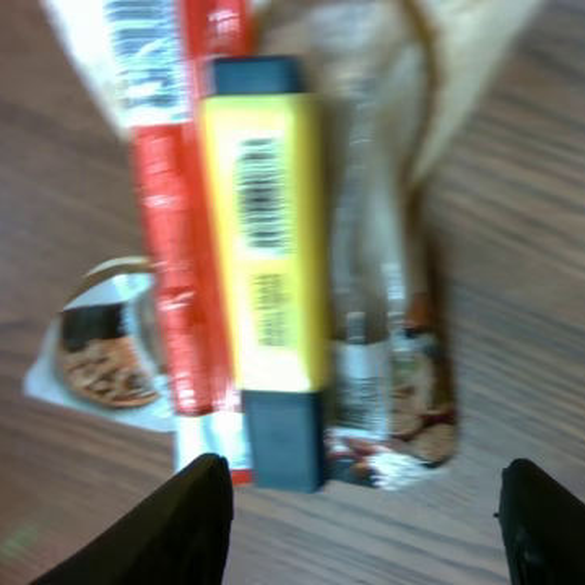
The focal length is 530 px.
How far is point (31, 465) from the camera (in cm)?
26.3
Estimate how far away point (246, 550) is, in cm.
23.6
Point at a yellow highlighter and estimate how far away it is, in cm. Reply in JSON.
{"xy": [257, 121], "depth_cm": 11.7}
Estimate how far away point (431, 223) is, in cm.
16.9
